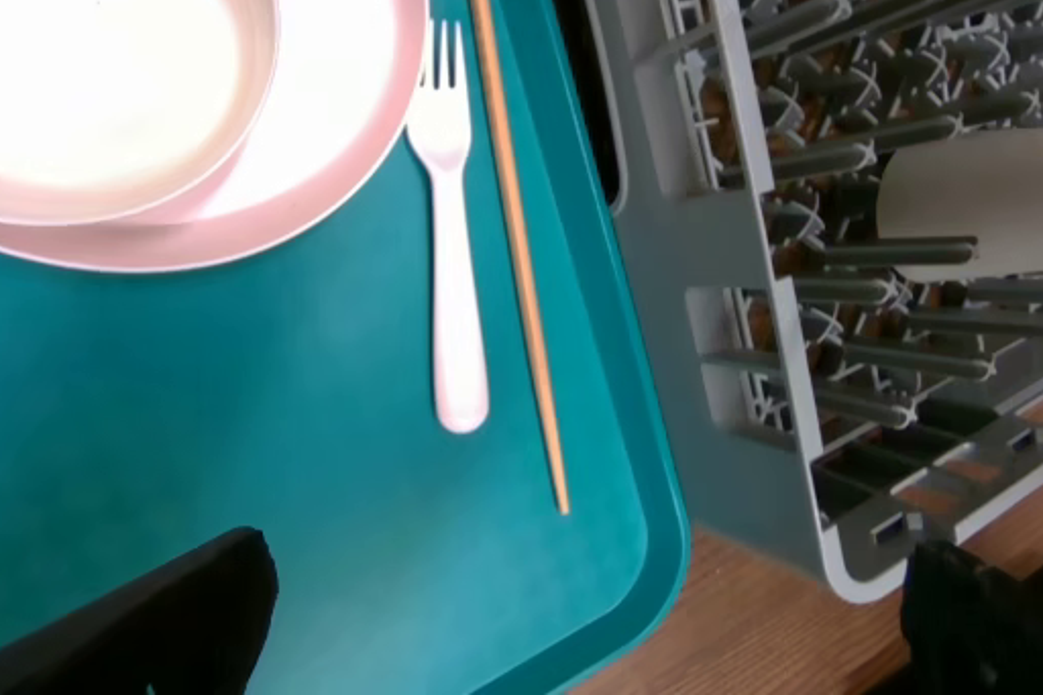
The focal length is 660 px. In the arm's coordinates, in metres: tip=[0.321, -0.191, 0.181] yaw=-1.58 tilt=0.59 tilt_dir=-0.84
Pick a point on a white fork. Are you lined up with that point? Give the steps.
White fork: at (441, 107)
Going straight down, the gripper lands at: (378, 380)
Error right in the picture ≈ 0.023 m
Error up in the picture ≈ 0.107 m
Picture right, in the arm's axes = (cos(yaw), sin(yaw)) = (cos(-1.58), sin(-1.58)) = (-0.009, -1.000)
Picture up, in the arm's axes = (-sin(yaw), cos(yaw)) = (1.000, -0.009)
Move = error right × picture right + error up × picture up = 0.023 × (-0.009, -1.000) + 0.107 × (1.000, -0.009) = (0.107, -0.024) m
Target = tip + move = (0.321, -0.191) + (0.107, -0.024) = (0.428, -0.215) m
Distance to move = √(0.107² + (-0.024)²) = 0.110 m
Lined up (within 0.02 m)? 0.110 ≥ 0.02, so no
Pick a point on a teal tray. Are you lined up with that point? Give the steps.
Teal tray: at (174, 408)
Going straight down, the gripper lands at: (378, 380)
Error right in the picture ≈ -0.070 m
Error up in the picture ≈ -0.006 m
Picture right, in the arm's axes = (cos(yaw), sin(yaw)) = (cos(-1.58), sin(-1.58)) = (-0.009, -1.000)
Picture up, in the arm's axes = (-sin(yaw), cos(yaw)) = (1.000, -0.009)
Move = error right × picture right + error up × picture up = -0.070 × (-0.009, -1.000) + (-0.006) × (1.000, -0.009) = (-0.005, 0.070) m
Target = tip + move = (0.321, -0.191) + (-0.005, 0.070) = (0.316, -0.121) m
Distance to move = √((-0.005)² + 0.070²) = 0.070 m
Lined up (within 0.02 m)? 0.070 ≥ 0.02, so no
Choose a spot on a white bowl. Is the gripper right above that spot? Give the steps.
White bowl: at (106, 56)
Going straight down, the gripper lands at: (378, 380)
Error right in the picture ≈ -0.085 m
Error up in the picture ≈ 0.111 m
Picture right, in the arm's axes = (cos(yaw), sin(yaw)) = (cos(-1.58), sin(-1.58)) = (-0.009, -1.000)
Picture up, in the arm's axes = (-sin(yaw), cos(yaw)) = (1.000, -0.009)
Move = error right × picture right + error up × picture up = -0.085 × (-0.009, -1.000) + 0.111 × (1.000, -0.009) = (0.112, 0.084) m
Target = tip + move = (0.321, -0.191) + (0.112, 0.084) = (0.433, -0.107) m
Distance to move = √(0.112² + 0.084²) = 0.140 m
Lined up (within 0.02 m)? 0.140 ≥ 0.02, so no
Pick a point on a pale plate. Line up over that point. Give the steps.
Pale plate: at (355, 3)
Going straight down, the gripper lands at: (378, 380)
Error right in the picture ≈ -0.008 m
Error up in the picture ≈ 0.142 m
Picture right, in the arm's axes = (cos(yaw), sin(yaw)) = (cos(-1.58), sin(-1.58)) = (-0.009, -1.000)
Picture up, in the arm's axes = (-sin(yaw), cos(yaw)) = (1.000, -0.009)
Move = error right × picture right + error up × picture up = -0.008 × (-0.009, -1.000) + 0.142 × (1.000, -0.009) = (0.142, 0.007) m
Target = tip + move = (0.321, -0.191) + (0.142, 0.007) = (0.463, -0.184) m
Distance to move = √(0.142² + 0.007²) = 0.142 m
Lined up before the move (within 0.02 m)? 0.142 ≥ 0.02, so no
